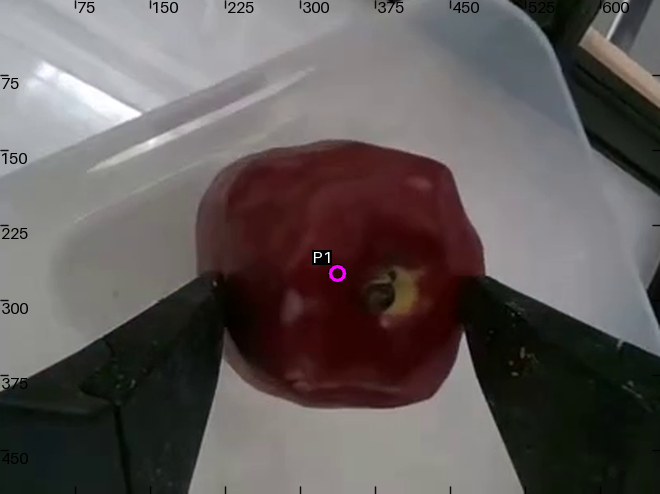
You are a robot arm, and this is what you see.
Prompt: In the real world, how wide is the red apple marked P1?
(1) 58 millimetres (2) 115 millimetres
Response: 1

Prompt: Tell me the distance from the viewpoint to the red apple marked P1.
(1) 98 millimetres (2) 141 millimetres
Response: 1

